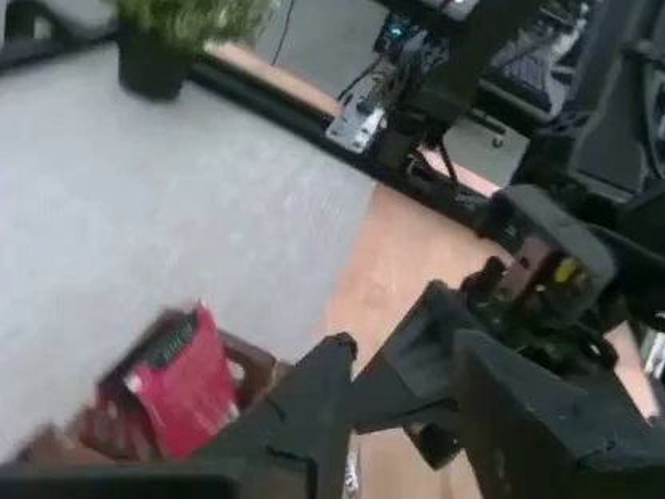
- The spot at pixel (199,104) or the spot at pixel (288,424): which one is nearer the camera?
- the spot at pixel (288,424)
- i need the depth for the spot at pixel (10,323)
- 30.5 cm
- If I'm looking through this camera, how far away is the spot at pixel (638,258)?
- 24.1 cm
